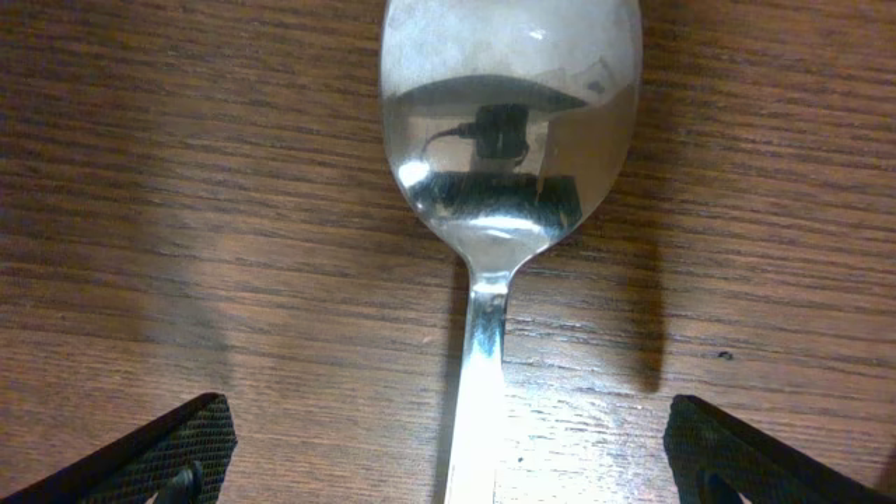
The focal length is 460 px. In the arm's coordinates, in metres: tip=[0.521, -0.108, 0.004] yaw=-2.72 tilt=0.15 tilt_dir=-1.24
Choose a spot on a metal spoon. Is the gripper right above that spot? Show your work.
Metal spoon: pixel (511, 74)
Where the gripper would land: (442, 389)
Error right in the image ≈ 0.011 m
Error up in the image ≈ 0.067 m
Image right, in the arm's axes = (cos(yaw), sin(yaw)) = (cos(-2.72), sin(-2.72)) = (-0.912, -0.409)
Image up, in the arm's axes = (-sin(yaw), cos(yaw)) = (0.409, -0.912)
Move = error right × image right + error up × image up = 0.011 × (-0.912, -0.409) + 0.067 × (0.409, -0.912) = (0.017, -0.066) m
Goal = tip + move = (0.521, -0.108) + (0.017, -0.066) = (0.538, -0.174) m
Distance to move = √(0.017² + (-0.066)²) = 0.068 m
Lined up (within 0.02 m)? 0.068 ≥ 0.02, so no
